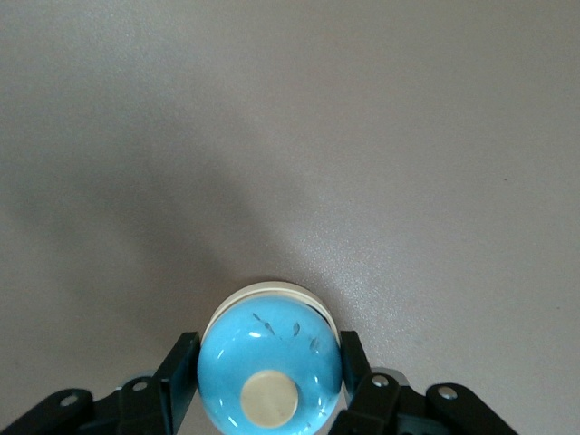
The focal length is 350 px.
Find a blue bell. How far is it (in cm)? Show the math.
Location: (270, 367)
Opposite edges: (198, 357), (340, 357)
Apparent size = 340 - 198 = 142 px
Actual size ≈ 5.3 cm
Distance = focal length * actual size / apparent size = 350 * 5.3 / 142 = 13.1 cm
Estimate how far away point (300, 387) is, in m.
0.12
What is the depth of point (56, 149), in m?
0.15
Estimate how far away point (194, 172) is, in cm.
15.7
